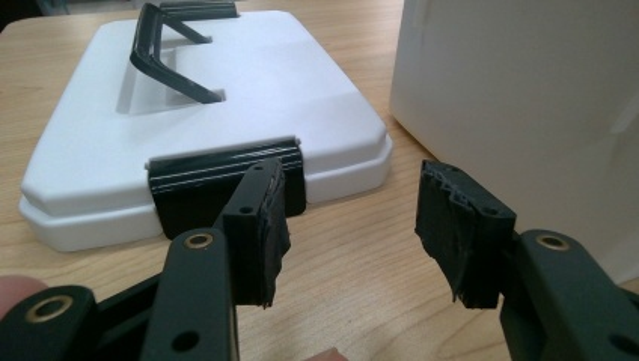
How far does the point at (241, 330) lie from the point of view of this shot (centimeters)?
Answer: Approximately 12.0 cm.
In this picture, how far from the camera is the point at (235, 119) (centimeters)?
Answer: 17.3 cm, roughly.
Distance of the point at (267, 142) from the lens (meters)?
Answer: Depth: 0.160 m.
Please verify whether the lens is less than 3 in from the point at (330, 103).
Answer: nope
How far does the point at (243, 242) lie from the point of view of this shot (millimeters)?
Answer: About 74 mm.
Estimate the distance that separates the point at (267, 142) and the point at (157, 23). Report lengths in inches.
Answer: I'd say 4.9 in.
